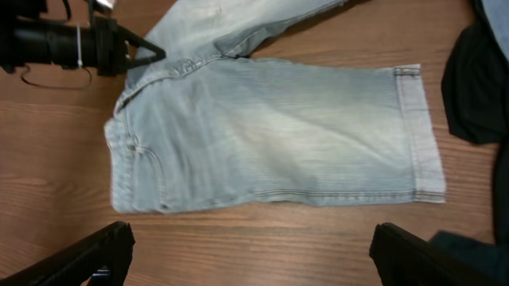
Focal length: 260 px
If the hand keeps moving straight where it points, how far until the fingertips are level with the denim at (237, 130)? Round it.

31 centimetres.

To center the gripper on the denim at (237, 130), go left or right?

Left.

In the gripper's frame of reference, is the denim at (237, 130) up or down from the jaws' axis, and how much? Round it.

Down 8 centimetres.

